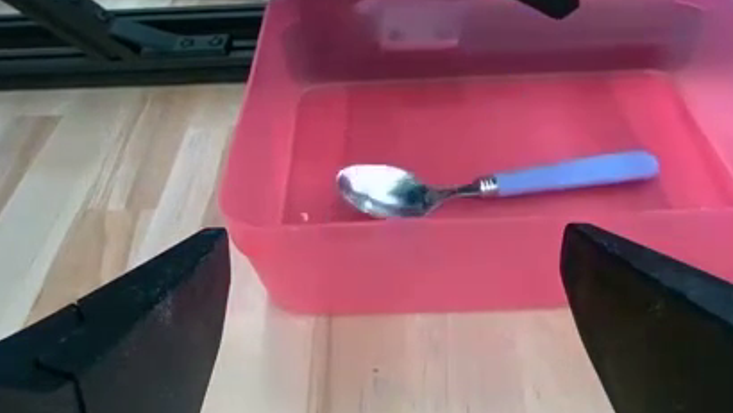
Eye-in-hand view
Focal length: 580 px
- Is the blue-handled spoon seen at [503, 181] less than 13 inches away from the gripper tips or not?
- yes
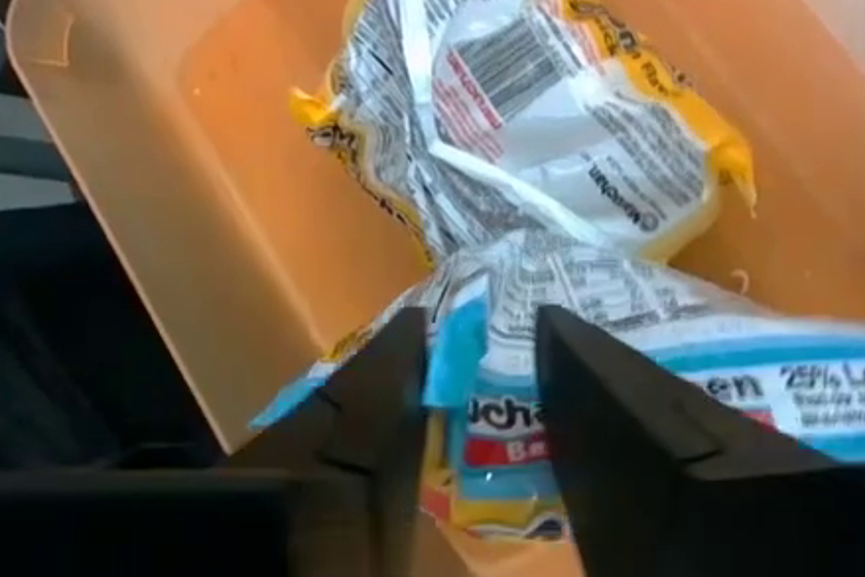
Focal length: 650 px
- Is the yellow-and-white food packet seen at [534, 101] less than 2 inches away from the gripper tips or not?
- no
